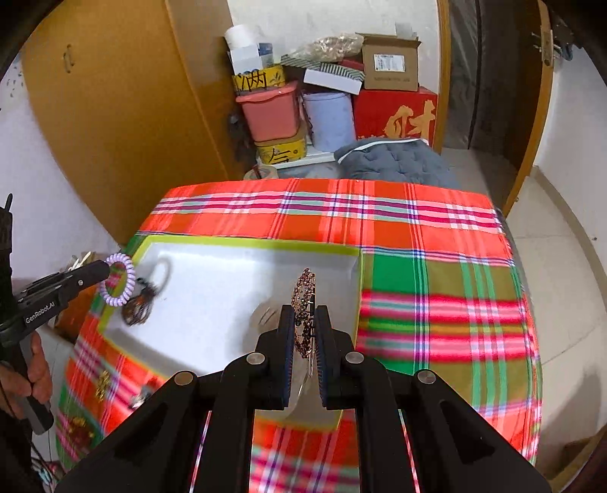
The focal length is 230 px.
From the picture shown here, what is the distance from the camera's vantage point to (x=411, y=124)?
854 millimetres

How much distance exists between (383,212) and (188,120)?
0.606 meters

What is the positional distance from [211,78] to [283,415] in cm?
84.4

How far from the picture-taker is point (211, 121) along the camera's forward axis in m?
0.589

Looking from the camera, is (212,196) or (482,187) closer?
(212,196)

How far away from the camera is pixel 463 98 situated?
98.5 centimetres

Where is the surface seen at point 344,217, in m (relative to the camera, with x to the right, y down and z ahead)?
(0.051, -0.045, 0.277)

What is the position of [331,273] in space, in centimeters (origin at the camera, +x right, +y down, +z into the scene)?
(2.9, 1.8, 22.7)

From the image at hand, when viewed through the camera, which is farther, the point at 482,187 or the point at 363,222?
the point at 482,187

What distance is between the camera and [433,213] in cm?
26.0

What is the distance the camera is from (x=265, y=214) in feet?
0.992

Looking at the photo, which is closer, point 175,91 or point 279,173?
point 175,91

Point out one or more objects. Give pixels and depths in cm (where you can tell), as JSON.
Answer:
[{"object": "dark beaded bracelet", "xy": [139, 307]}, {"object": "dark rhinestone hair clip", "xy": [304, 292], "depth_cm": 14.3}]

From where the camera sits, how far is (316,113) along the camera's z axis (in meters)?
0.794

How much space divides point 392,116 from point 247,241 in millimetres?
952

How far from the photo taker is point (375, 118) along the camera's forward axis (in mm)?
847

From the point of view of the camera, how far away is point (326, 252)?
0.718 feet

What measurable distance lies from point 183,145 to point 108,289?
519mm
